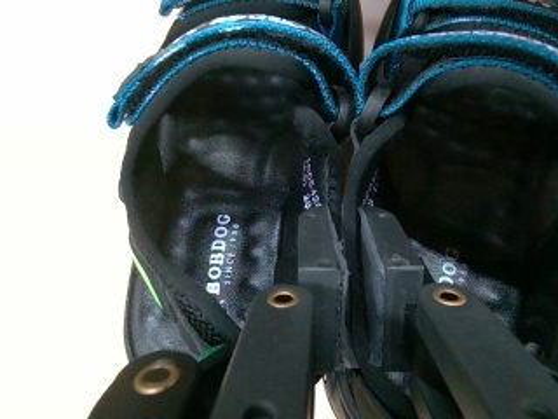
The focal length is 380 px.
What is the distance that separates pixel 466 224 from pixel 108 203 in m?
0.204

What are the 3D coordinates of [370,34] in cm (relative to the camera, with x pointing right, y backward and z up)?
(5.4, -21.9, 10.3)

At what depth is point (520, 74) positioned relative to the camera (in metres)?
0.088

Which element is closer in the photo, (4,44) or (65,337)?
(65,337)

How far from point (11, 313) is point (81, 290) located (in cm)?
4.6

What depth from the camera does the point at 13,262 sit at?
0.248 m

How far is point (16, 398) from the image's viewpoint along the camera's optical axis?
9.07 inches

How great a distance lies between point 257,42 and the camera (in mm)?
104

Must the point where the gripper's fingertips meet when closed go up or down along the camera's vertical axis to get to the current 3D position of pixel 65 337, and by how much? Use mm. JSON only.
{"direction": "down", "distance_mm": 68}

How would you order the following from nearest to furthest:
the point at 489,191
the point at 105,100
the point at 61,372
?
the point at 489,191 → the point at 61,372 → the point at 105,100

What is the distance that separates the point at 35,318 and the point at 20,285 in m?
0.023

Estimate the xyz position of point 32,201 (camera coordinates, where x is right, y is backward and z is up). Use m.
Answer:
(-0.155, -0.253, 0.005)

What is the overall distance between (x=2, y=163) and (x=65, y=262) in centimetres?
8.4

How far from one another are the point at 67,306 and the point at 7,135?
12.3 cm

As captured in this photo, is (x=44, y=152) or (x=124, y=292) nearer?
(x=124, y=292)

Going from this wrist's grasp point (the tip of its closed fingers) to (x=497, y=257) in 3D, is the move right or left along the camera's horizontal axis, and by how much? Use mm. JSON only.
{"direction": "right", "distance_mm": 54}

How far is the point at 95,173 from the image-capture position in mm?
247

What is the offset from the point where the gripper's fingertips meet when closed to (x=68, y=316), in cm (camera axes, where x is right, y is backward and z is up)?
(-14.2, -12.2, -5.7)

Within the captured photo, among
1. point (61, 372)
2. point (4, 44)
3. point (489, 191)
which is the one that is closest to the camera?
point (489, 191)

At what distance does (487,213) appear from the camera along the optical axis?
0.411ft

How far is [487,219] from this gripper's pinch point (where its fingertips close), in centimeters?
5.5

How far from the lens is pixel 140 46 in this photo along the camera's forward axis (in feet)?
0.844

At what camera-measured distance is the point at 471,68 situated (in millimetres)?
91

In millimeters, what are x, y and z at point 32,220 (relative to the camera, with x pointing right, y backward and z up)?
(-153, -250, -7)

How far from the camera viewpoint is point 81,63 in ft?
0.868

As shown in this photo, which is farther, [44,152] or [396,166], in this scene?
[44,152]
